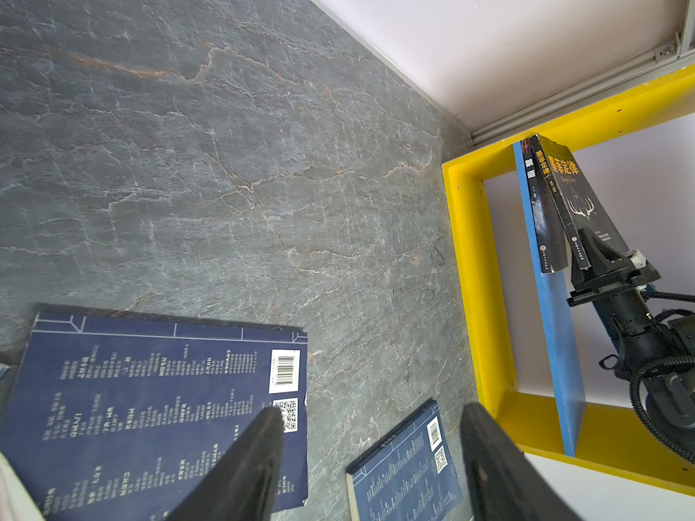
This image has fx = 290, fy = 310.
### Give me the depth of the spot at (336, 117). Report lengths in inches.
15

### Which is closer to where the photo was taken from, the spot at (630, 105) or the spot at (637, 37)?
spot at (630, 105)

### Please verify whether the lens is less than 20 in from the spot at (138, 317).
yes

